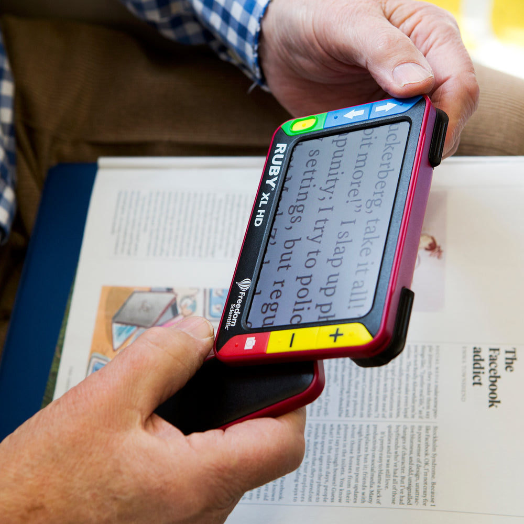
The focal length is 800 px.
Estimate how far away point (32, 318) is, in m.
0.496
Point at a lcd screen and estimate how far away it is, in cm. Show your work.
Position in the image: (330, 228)
Opposite edges: (285, 325), (374, 127)
Size in the image = √((374 - 285)² + (325 - 127)²) = 217 px
Physical size ≈ 10.2 cm
Depth = focal length · physical size / size in the image = 800 · 10.2 / 217 = 37.6 cm
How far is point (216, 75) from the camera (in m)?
0.528
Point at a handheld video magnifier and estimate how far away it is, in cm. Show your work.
Position in the image: (334, 236)
Opposite edges: (277, 360), (397, 100)
Size in the image = √((397 - 277)² + (360 - 100)²) = 286 px
Physical size ≈ 13.3 cm
Depth = focal length · physical size / size in the image = 800 · 13.3 / 286 = 37.2 cm
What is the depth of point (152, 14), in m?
0.513
